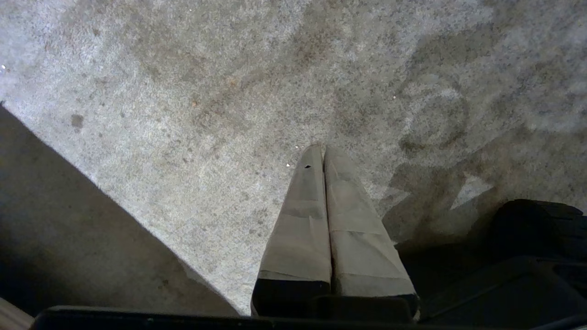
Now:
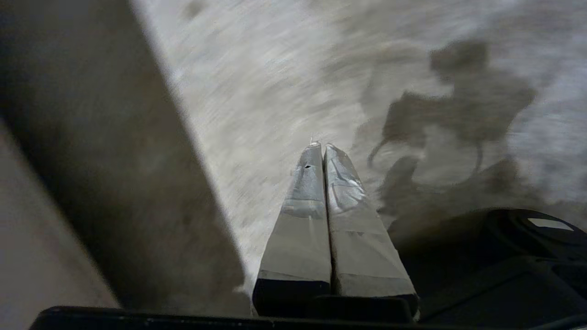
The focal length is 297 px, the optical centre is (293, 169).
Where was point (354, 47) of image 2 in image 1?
out of view
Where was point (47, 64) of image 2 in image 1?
out of view
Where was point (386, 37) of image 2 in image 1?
out of view
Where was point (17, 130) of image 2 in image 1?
out of view
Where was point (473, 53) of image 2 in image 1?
out of view
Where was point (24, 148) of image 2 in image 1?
out of view
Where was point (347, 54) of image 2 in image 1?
out of view
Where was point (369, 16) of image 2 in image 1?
out of view
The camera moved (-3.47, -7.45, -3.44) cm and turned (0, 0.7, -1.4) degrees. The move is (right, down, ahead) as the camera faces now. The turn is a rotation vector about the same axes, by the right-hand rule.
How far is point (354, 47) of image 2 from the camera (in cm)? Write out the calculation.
Same point in image 1: out of view, so can't triangulate
Depth by eye: about 38.5 cm
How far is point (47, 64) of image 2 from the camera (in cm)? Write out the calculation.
Same point in image 1: out of view, so can't triangulate
Depth by eye: about 41.5 cm
